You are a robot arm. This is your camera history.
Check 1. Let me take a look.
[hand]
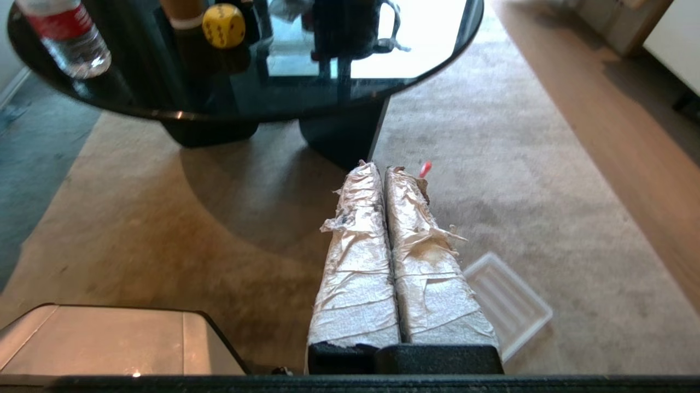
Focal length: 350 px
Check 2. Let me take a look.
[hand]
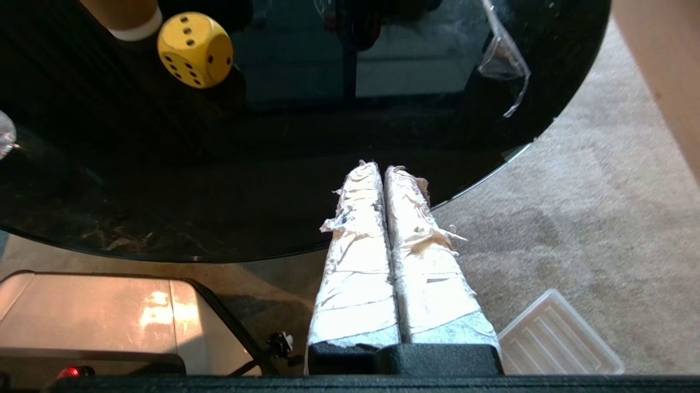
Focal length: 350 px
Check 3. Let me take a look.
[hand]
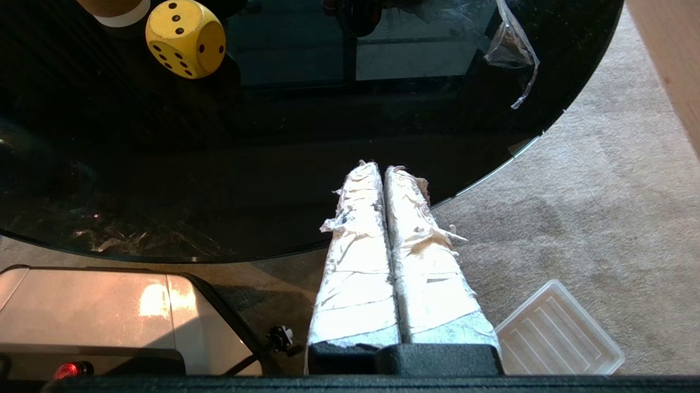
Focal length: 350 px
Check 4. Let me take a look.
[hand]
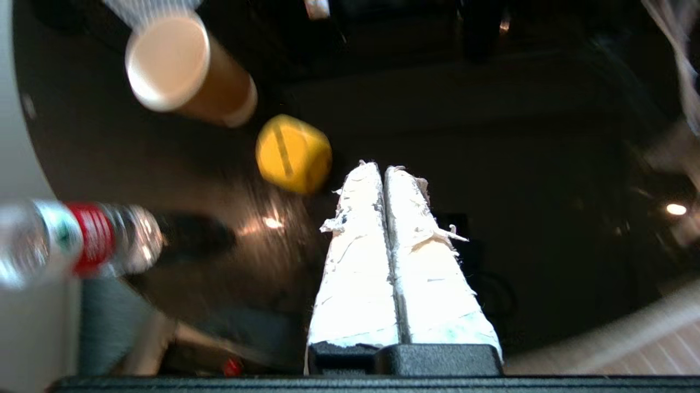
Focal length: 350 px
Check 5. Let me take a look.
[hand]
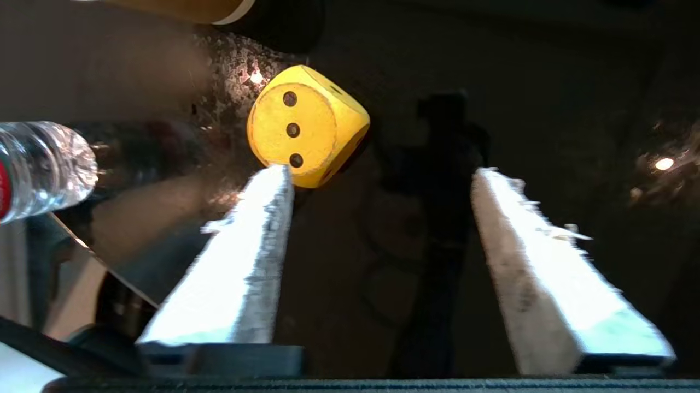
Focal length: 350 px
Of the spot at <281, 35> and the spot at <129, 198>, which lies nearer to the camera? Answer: The nearer one is the spot at <281, 35>.
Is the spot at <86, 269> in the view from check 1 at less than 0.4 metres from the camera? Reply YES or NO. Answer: NO.
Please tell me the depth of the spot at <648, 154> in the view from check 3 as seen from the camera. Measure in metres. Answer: Estimated at 0.783 metres.
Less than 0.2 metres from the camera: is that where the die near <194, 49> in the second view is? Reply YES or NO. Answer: NO.
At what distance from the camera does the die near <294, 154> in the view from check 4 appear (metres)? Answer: Depth: 0.308 metres.
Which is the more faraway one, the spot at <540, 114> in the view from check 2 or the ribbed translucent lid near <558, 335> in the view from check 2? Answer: The ribbed translucent lid near <558, 335> in the view from check 2 sits farther back.
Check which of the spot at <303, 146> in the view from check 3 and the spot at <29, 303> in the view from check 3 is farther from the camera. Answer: The spot at <29, 303> in the view from check 3 is the more distant one.
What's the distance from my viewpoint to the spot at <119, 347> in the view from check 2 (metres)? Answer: Depth: 0.436 metres.
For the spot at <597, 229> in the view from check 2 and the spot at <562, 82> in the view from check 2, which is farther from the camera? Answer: That would be the spot at <597, 229> in the view from check 2.
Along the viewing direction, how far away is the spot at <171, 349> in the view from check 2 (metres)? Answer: Depth: 0.438 metres.
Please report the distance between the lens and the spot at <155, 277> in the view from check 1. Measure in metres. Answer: I'd say 0.796 metres.
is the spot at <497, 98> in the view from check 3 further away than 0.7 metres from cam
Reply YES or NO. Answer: NO.
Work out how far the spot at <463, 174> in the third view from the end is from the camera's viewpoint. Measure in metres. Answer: 0.308 metres, roughly.
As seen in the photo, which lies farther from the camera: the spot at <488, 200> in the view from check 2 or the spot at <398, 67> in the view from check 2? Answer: The spot at <488, 200> in the view from check 2 sits farther back.
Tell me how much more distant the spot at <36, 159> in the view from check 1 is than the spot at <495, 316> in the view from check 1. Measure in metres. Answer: by 0.257 metres
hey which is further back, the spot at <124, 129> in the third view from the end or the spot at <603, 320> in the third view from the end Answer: It's the spot at <603, 320> in the third view from the end.
